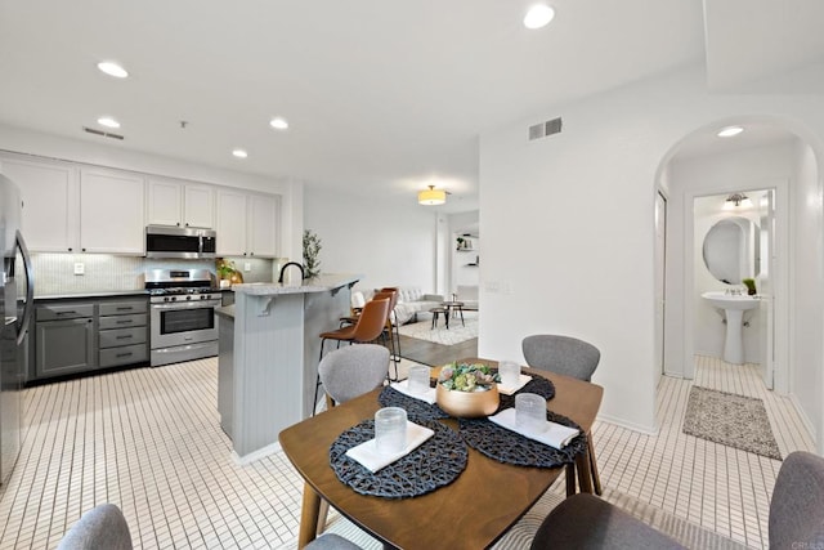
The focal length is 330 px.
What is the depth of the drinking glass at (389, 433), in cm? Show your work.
Opposite edges: (391, 407), (391, 455)
Actual size ~ 14.7 cm
Size in the image = 455 - 407 = 48 px
Distance from the camera = focal length * actual size / size in the image = 330 * 14.7 / 48 = 101.1 cm
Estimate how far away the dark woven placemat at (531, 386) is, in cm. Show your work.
Opposite edges: (499, 396), (554, 385)
Actual size ~ 25.4 cm
Size in the image = sqrt((554 - 499)**2 + (396 - 385)**2) = 56 px
Distance from the camera = focal length * actual size / size in the image = 330 * 25.4 / 56 = 149.7 cm
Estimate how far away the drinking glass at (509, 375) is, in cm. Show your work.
Opposite edges: (509, 360), (509, 387)
Actual size ~ 12.6 cm
Size in the image = 387 - 360 = 27 px
Distance from the camera = focal length * actual size / size in the image = 330 * 12.6 / 27 = 154.0 cm
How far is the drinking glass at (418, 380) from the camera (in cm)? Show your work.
Opposite edges: (418, 365), (418, 393)
Actual size ~ 13.0 cm
Size in the image = 393 - 365 = 28 px
Distance from the camera = focal length * actual size / size in the image = 330 * 13.0 / 28 = 153.2 cm
